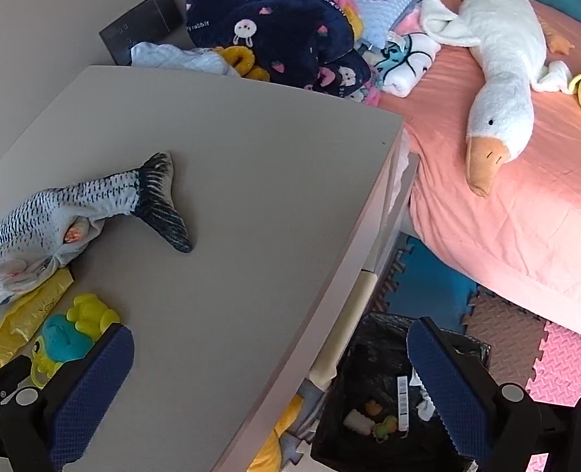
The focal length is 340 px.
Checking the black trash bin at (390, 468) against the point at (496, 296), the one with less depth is the black trash bin at (390, 468).
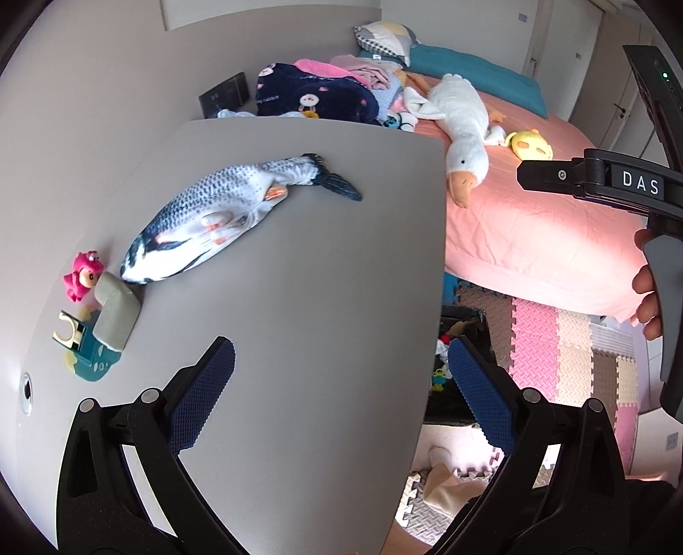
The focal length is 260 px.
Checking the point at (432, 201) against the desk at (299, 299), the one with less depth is the desk at (299, 299).
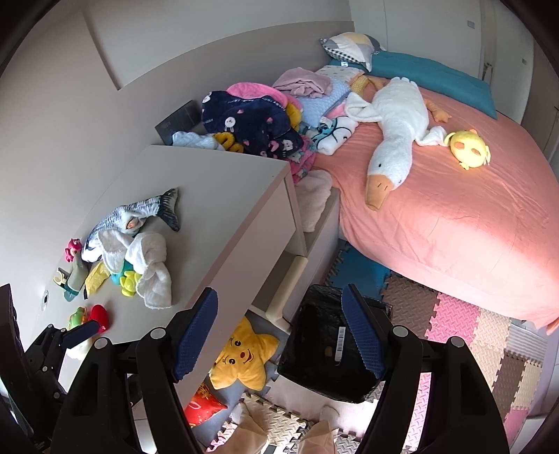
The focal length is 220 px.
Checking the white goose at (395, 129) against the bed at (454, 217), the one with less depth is the bed.
